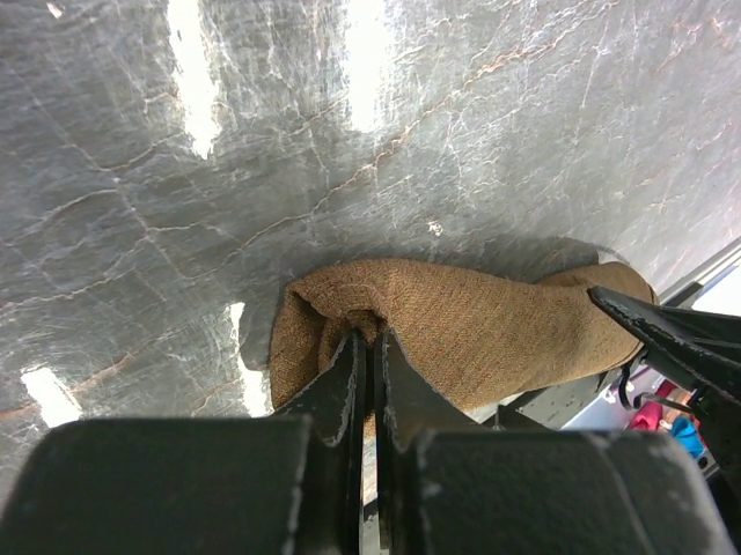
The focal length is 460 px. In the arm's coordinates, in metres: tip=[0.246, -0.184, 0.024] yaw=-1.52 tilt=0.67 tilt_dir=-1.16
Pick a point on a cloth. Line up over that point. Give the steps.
Cloth: pixel (488, 338)
Going straight down, the gripper lands at: (340, 306)
Error right in the picture ≈ 0.047 m
Error up in the picture ≈ -0.020 m
Picture right, in the arm's axes = (cos(yaw), sin(yaw)) = (cos(-1.52), sin(-1.52)) = (0.051, -0.999)
Picture up, in the arm's axes = (-sin(yaw), cos(yaw)) = (0.999, 0.051)
Move = error right · picture right + error up · picture up = 0.047 · (0.051, -0.999) + (-0.020) · (0.999, 0.051) = (-0.018, -0.048) m
Target = tip + move = (0.246, -0.184) + (-0.018, -0.048) = (0.228, -0.232) m
Distance to move = √((-0.018)² + (-0.048)²) = 0.051 m
Already lined up (within 0.02 m)? 0.051 ≥ 0.02, so no
